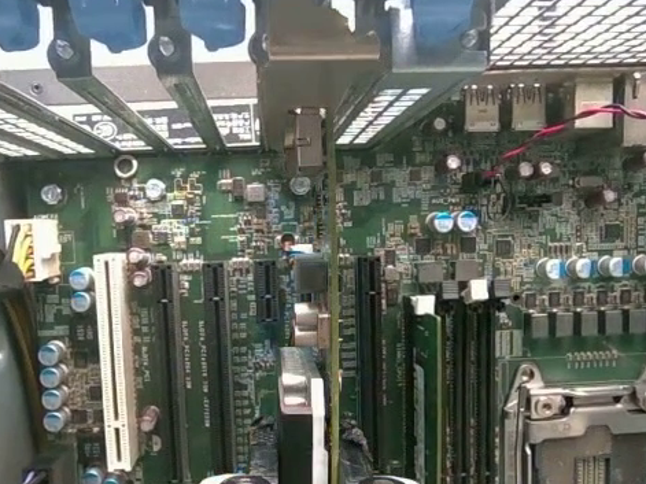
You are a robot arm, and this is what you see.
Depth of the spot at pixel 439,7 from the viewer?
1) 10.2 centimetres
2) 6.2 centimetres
1
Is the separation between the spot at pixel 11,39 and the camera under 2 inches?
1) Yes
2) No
2
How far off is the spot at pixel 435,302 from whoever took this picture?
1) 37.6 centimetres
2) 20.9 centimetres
2
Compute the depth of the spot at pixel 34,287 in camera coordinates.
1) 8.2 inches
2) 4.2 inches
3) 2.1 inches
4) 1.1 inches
1
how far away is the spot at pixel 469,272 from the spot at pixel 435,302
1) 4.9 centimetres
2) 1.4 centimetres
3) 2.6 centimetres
3
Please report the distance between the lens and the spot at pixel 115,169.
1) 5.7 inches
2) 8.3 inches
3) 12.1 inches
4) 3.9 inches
2
